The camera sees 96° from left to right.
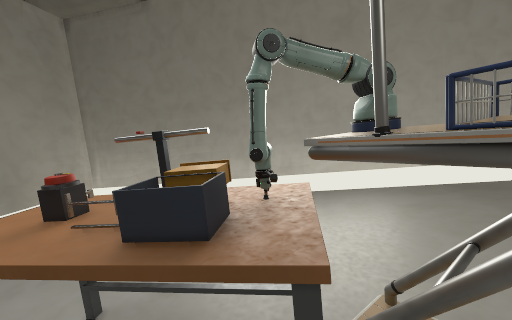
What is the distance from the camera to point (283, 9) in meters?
4.756

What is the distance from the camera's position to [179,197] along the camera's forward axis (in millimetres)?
605

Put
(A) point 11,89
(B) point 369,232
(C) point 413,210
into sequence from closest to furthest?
(B) point 369,232 < (C) point 413,210 < (A) point 11,89

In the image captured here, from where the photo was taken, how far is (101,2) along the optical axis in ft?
16.806

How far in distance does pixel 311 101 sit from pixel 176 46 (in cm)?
326.1

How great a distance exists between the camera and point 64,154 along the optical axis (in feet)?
17.660

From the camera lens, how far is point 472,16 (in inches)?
166.84

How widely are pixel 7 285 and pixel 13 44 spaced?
16.623 feet

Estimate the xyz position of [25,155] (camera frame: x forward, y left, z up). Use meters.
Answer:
(4.611, 4.577, 0.089)

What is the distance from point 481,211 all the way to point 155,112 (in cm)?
588.0

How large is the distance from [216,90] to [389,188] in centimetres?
390.6

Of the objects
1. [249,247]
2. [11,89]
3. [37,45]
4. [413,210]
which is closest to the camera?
[249,247]

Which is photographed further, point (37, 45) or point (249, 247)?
point (37, 45)

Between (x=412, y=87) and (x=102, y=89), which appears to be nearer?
(x=412, y=87)

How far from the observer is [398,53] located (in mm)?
4514

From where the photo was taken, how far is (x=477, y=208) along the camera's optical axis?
240.9cm

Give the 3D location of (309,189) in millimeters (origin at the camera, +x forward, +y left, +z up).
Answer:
(1015, -234, -129)

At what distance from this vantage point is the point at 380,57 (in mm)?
580

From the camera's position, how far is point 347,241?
2.008 meters

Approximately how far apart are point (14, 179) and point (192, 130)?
5.495 m

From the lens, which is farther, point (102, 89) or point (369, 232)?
point (102, 89)

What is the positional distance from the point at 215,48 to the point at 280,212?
16.884 feet

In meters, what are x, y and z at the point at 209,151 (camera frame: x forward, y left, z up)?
(5.425, 1.087, 0.199)
